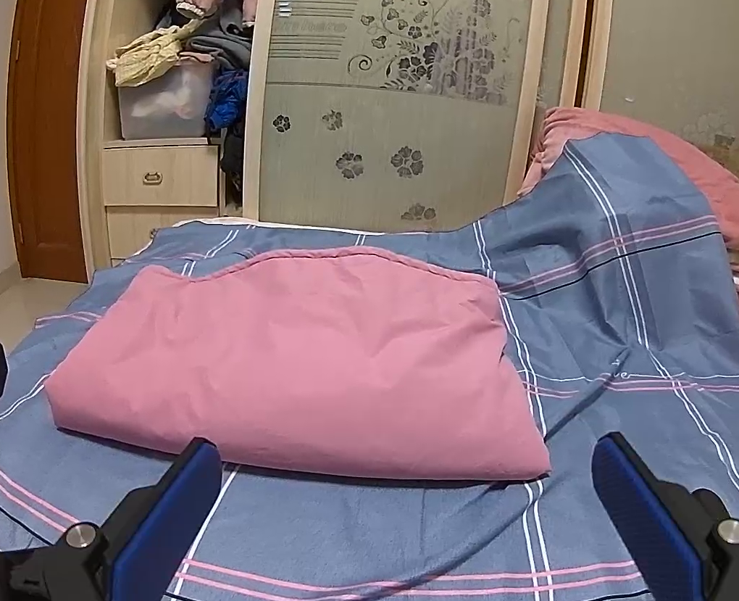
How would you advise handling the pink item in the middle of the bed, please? Grip it gently, keeping the folds together
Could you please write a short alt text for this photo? A gripper faces folded fabric on a bed, with a wardrobe in the background.
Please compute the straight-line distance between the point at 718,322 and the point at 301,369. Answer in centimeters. 76.4 centimeters
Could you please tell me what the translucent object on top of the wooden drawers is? A plastic storage bin
